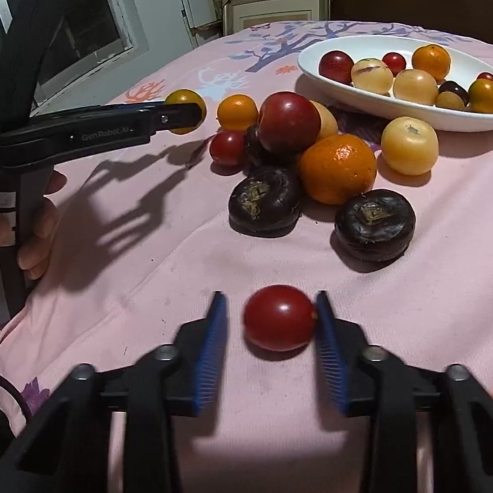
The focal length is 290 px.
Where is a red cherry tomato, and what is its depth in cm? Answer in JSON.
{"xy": [279, 318], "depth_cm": 10.6}
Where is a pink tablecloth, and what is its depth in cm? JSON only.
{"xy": [478, 236], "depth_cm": 13.4}
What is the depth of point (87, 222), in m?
0.201
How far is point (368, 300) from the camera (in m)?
0.126
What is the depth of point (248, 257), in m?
0.156
